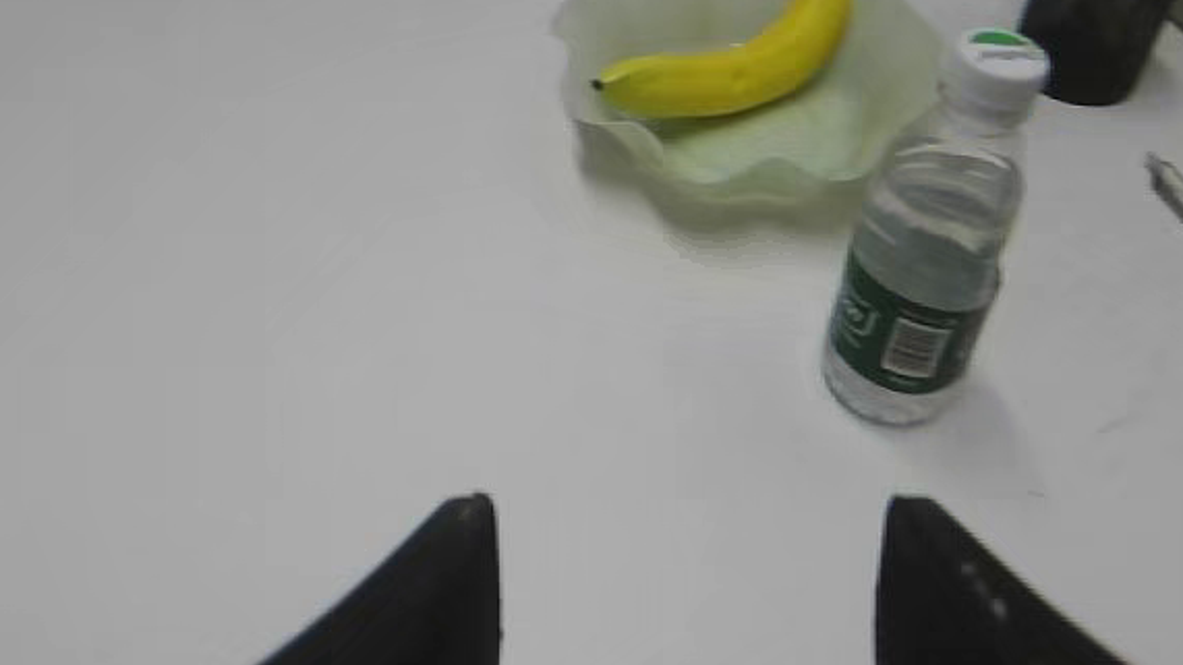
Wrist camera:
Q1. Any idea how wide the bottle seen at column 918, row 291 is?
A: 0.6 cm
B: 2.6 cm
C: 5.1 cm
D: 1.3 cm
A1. C: 5.1 cm

